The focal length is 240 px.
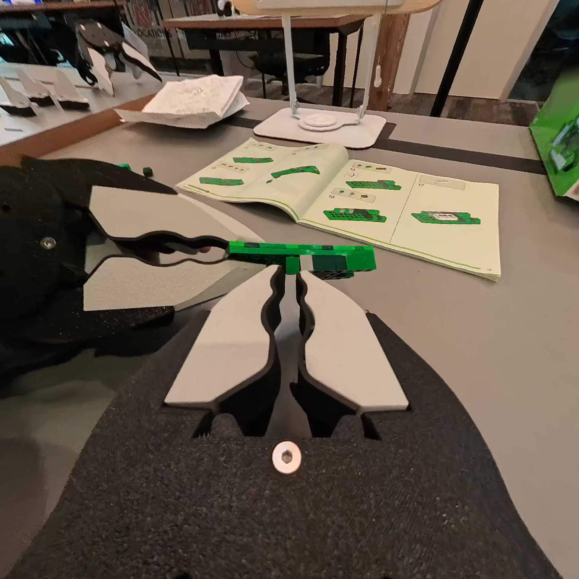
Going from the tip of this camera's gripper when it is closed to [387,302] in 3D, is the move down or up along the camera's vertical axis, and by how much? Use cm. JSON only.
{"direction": "down", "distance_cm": 2.0}

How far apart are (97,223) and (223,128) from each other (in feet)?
1.507

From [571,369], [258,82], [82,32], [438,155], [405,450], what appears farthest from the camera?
[258,82]

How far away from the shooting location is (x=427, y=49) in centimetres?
269.0

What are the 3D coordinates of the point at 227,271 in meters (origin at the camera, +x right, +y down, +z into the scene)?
(-0.034, -0.010, 0.133)

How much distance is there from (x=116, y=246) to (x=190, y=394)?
0.121 m

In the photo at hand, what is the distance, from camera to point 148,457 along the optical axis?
0.053 meters

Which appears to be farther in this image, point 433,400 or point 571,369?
point 571,369

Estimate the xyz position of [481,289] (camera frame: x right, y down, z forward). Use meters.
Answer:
(0.167, 0.000, 0.211)

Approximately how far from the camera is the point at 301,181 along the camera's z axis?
304 mm

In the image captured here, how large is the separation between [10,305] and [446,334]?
10.13 inches

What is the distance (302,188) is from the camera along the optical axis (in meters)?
0.300

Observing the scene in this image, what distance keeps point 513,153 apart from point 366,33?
11.922 feet

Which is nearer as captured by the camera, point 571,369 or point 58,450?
point 58,450

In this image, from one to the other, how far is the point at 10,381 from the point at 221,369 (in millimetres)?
207

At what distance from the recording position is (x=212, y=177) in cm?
35.2

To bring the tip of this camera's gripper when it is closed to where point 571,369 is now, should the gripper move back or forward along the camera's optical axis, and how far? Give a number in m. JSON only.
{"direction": "forward", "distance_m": 0.022}

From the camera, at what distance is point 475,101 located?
2.730 metres

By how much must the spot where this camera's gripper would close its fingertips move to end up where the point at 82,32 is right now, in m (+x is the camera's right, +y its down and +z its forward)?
(-0.441, -0.536, 0.372)

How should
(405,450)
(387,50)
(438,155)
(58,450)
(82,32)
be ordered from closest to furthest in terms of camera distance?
1. (405,450)
2. (58,450)
3. (438,155)
4. (82,32)
5. (387,50)

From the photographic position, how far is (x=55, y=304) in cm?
11.6

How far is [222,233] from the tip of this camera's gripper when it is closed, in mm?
44

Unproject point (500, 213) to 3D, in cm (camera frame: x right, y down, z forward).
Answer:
(24.1, -8.7, 27.8)

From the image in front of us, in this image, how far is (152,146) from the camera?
1.426 ft

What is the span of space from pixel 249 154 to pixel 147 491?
440 mm

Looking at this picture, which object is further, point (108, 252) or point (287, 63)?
point (287, 63)

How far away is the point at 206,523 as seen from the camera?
41 millimetres
